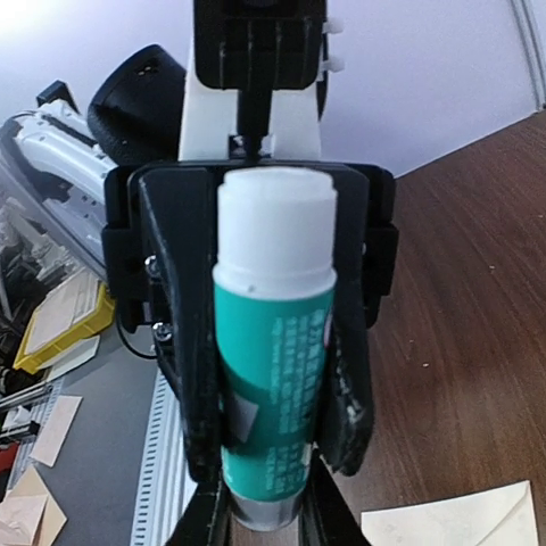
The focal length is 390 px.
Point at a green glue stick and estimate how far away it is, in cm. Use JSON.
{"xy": [275, 278], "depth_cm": 5.3}
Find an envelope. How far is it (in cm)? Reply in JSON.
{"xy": [497, 516], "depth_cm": 24.1}
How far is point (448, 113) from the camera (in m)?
0.616
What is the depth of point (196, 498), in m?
0.071
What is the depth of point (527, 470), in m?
0.253
